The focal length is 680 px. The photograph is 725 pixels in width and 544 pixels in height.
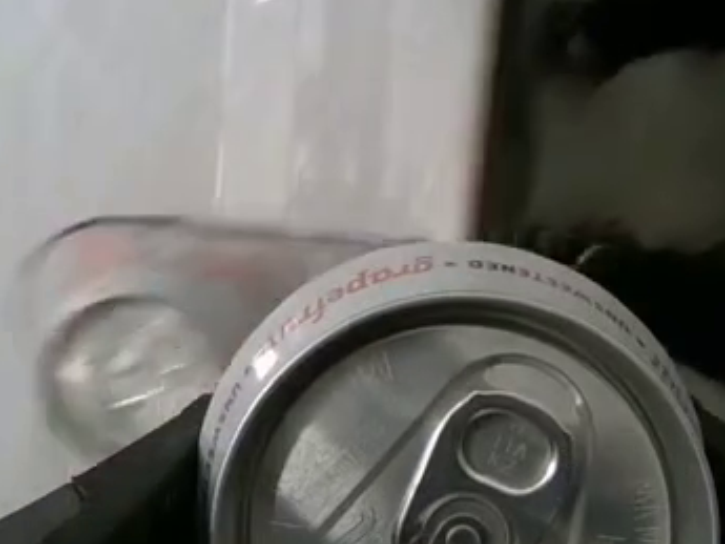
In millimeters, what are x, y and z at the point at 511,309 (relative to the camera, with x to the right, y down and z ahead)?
(18, 4, 79)

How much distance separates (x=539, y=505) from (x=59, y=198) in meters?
0.300

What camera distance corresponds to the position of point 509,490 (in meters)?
0.080

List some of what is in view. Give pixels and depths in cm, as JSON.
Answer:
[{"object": "can", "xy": [459, 496], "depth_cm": 8.0}]

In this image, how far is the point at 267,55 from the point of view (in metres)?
0.327

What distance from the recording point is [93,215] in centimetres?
32.7

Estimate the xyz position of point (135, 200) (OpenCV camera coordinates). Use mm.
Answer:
(-107, -33, 328)

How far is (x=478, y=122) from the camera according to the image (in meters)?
0.340

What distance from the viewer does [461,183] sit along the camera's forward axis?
0.343 meters

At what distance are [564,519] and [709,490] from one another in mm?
18

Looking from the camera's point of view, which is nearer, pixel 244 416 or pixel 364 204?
pixel 244 416

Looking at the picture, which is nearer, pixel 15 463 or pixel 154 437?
pixel 154 437

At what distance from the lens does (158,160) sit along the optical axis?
0.327 meters

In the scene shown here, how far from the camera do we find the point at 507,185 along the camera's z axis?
34.5cm

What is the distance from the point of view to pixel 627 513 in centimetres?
8.0

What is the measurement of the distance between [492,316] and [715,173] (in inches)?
47.62

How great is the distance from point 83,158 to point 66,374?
0.104 meters

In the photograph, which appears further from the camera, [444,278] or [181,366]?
[181,366]
